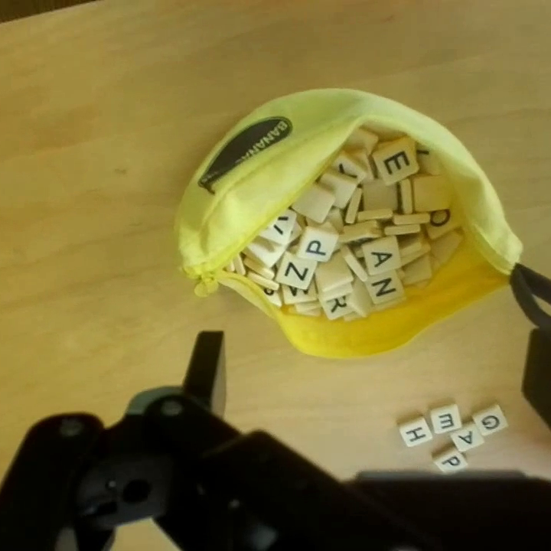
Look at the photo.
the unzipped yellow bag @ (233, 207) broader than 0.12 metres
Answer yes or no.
yes
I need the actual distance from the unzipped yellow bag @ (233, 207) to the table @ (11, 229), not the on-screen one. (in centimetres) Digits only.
13.9
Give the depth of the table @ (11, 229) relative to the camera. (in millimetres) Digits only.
316
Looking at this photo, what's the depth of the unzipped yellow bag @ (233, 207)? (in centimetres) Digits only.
26.4
